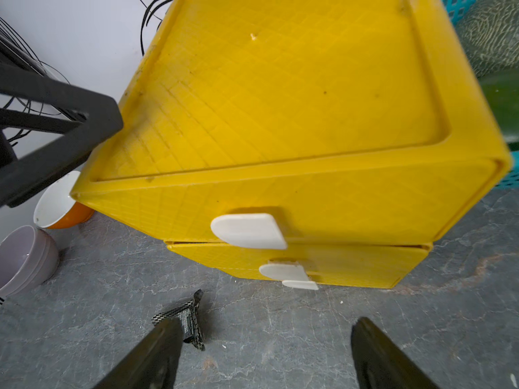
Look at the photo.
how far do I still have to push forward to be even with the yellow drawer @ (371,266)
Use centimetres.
6.6 centimetres
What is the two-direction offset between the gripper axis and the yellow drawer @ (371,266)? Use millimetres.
right: 77 millimetres; down: 27 millimetres
